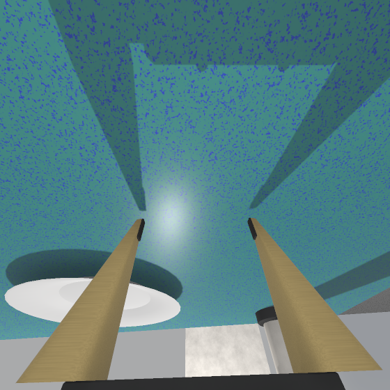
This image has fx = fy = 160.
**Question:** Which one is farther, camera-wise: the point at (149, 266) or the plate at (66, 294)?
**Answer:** the plate at (66, 294)

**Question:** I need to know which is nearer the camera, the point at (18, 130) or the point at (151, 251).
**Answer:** the point at (18, 130)

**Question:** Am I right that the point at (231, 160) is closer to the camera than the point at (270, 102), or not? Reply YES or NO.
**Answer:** NO

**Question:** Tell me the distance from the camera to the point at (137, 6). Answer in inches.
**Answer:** approx. 2.4 inches

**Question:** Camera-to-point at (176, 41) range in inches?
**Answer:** approx. 2.6 inches

